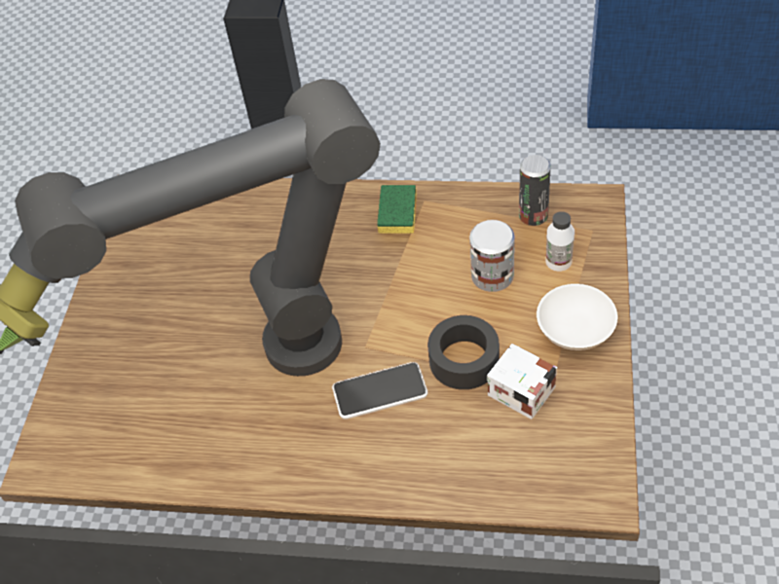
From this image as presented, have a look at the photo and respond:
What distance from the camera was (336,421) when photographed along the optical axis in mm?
1647

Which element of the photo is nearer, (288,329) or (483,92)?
(288,329)

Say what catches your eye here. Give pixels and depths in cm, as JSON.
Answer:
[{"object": "phone", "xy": [380, 390], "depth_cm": 166.7}, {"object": "sponge", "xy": [396, 209], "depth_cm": 188.7}]

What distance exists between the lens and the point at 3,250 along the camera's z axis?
2.973 m

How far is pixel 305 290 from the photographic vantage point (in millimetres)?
1576

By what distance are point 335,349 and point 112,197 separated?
482 mm

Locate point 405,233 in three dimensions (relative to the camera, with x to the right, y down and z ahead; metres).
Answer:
(0.029, -0.107, 1.880)

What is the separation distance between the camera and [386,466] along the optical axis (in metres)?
1.590

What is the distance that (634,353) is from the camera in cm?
257.2

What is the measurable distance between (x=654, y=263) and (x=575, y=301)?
1086 millimetres

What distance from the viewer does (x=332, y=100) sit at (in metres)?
1.392

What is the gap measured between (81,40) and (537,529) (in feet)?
8.861

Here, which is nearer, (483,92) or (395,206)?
(395,206)

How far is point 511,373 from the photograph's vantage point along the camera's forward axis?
160.5cm

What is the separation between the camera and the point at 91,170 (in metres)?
3.149

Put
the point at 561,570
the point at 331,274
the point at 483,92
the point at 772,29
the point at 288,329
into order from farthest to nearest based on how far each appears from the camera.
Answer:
the point at 483,92, the point at 772,29, the point at 331,274, the point at 288,329, the point at 561,570

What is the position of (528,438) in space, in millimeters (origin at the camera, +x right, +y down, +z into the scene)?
(215, 227, 1599)

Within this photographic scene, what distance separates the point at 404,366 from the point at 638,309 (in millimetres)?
1146
